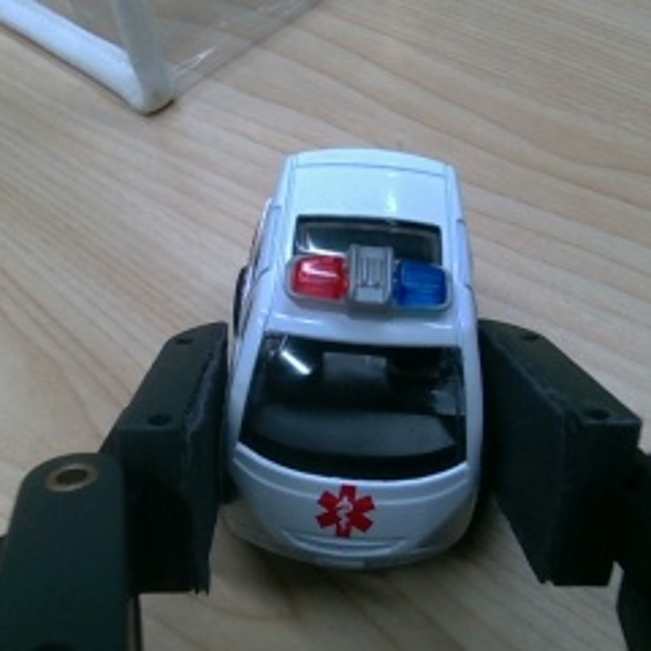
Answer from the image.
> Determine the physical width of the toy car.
33 millimetres
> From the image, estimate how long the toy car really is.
61 millimetres
